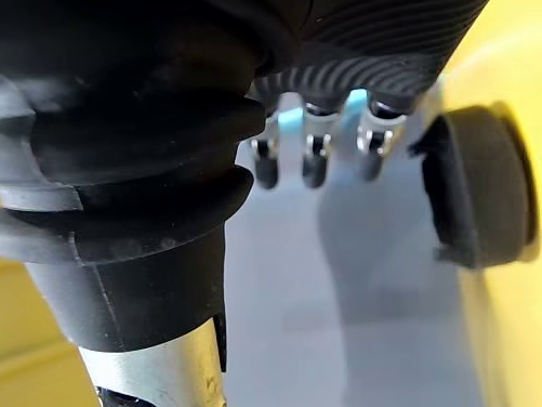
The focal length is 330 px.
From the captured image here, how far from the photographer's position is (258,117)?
0.234 ft

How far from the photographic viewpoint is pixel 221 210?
69mm

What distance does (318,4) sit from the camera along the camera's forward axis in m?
0.068

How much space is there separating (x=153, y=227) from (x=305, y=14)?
50 millimetres

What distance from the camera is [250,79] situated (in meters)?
0.067

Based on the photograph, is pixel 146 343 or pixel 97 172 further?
pixel 146 343

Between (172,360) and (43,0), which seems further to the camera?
(172,360)

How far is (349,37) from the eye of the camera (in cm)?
8.2

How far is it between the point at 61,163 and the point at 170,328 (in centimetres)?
4.5

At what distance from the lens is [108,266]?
6.5 centimetres

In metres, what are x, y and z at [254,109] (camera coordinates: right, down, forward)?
(-0.003, -0.019, 0.070)

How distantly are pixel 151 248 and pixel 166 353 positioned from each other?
1.28 inches

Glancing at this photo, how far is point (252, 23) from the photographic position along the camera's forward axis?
2.27 inches

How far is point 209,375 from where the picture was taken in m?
0.087

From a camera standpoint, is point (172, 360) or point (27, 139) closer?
point (27, 139)

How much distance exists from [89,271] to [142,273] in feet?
0.033

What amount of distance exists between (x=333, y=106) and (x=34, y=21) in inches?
4.41

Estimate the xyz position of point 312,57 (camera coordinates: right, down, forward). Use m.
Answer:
(0.011, -0.038, 0.088)

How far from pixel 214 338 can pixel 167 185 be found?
0.046 meters

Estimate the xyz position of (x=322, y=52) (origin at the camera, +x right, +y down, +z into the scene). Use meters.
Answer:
(0.013, -0.038, 0.087)

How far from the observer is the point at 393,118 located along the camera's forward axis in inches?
5.76
